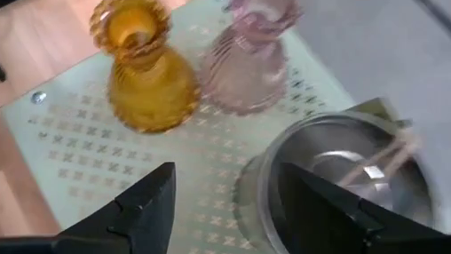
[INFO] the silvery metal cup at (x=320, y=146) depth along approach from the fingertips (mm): 20
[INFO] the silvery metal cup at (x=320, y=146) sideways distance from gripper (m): 0.040 right
